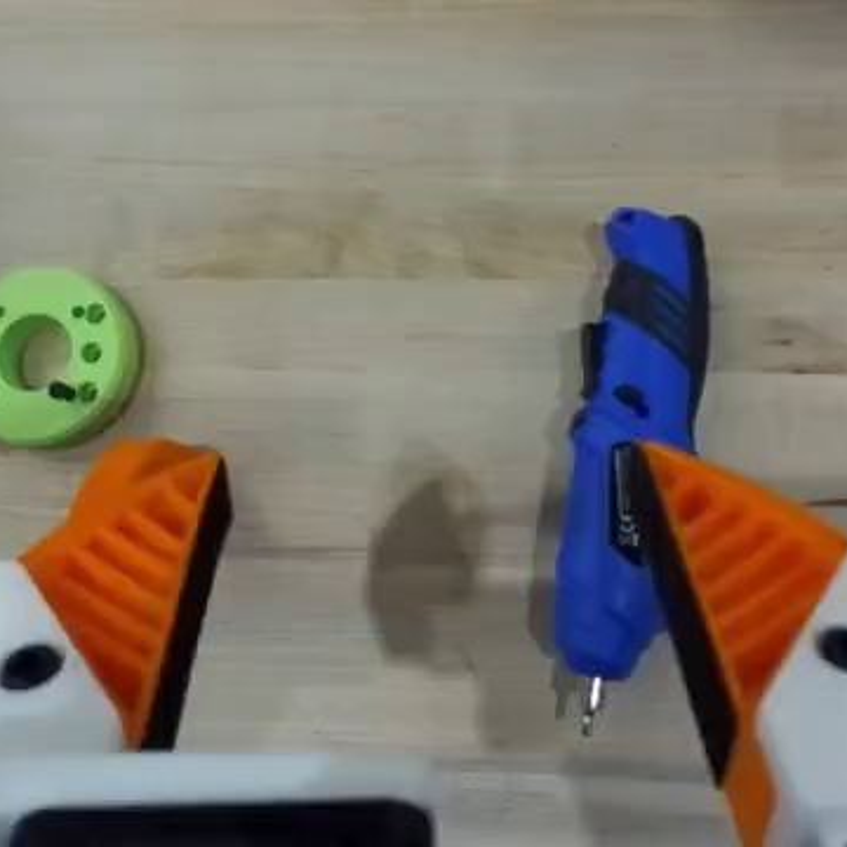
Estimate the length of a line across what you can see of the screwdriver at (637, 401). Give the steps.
Actual size ≈ 21.7 cm
Opposite edges: (603, 704), (659, 215)
Size in pixels = √((659 − 603)² + (704 − 215)²) = 492 px
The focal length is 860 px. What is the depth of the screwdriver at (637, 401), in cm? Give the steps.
Depth = focal length × actual size ÷ size in pixels = 860 × 21.7 ÷ 492 = 37.9 cm
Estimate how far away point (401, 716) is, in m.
0.387
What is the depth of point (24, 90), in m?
0.456
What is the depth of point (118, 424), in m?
0.421
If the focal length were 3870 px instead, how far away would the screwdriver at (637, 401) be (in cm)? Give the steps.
Depth = focal length × actual size ÷ size in pixels = 3870 × 21.7 ÷ 492 = 170.7 cm
